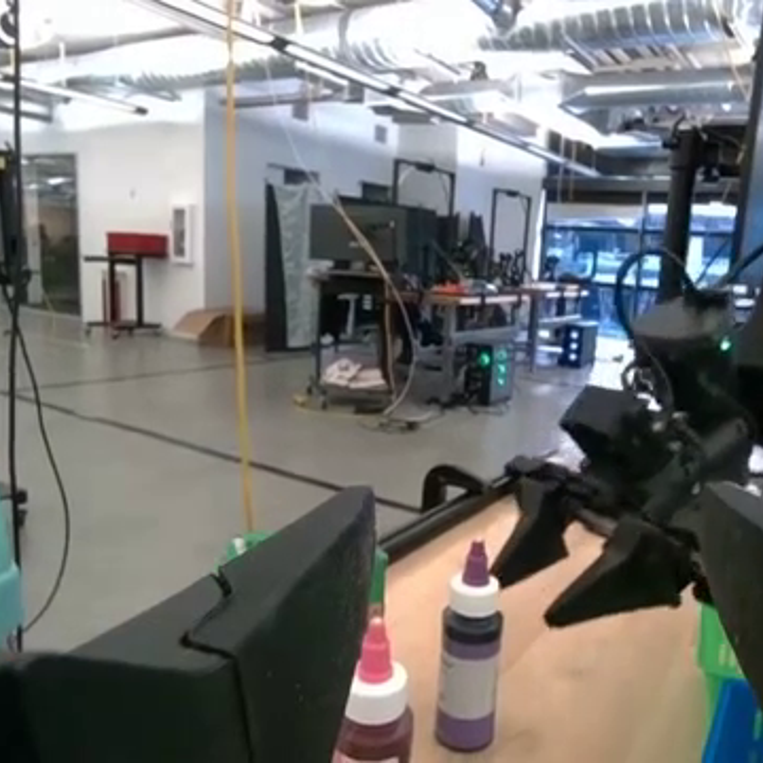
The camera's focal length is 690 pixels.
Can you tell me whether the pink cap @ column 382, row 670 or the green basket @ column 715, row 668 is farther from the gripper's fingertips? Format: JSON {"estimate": "green basket"}
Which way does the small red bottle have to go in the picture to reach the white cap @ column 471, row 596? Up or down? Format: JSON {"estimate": "up"}
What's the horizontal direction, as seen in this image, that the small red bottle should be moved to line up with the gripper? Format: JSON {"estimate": "right"}
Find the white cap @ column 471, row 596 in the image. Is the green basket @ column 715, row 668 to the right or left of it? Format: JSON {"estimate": "right"}
